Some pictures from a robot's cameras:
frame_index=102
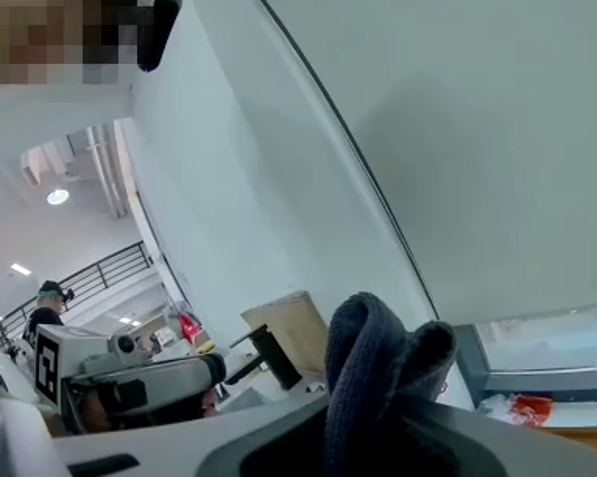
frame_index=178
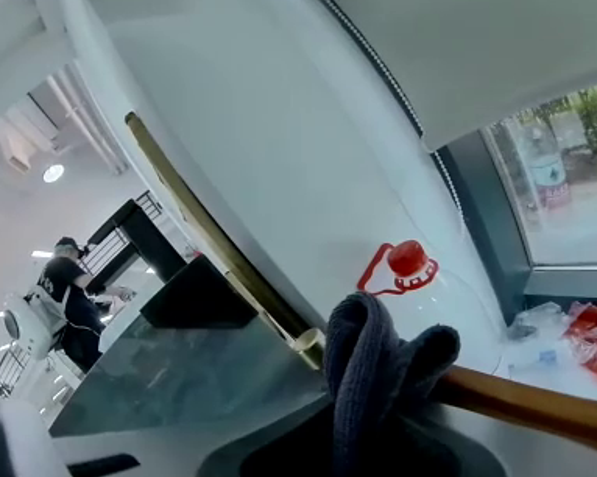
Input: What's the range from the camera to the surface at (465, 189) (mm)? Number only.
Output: 254
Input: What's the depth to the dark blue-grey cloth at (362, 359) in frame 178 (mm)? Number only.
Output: 76
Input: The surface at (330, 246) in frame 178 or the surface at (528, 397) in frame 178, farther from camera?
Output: surface at (330, 246) in frame 178
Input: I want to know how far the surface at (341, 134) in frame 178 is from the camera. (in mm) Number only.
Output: 229
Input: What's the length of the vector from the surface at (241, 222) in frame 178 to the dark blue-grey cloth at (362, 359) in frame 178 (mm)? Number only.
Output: 144
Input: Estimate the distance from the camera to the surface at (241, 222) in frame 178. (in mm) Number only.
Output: 190
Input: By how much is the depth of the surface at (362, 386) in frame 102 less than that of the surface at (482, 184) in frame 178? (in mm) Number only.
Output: 194
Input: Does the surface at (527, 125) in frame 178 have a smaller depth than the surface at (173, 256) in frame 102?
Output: Yes
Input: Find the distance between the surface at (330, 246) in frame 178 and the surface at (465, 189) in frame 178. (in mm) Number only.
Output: 203
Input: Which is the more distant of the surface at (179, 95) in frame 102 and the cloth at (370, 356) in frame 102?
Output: surface at (179, 95) in frame 102
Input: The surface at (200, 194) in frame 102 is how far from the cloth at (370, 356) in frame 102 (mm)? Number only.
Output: 1053
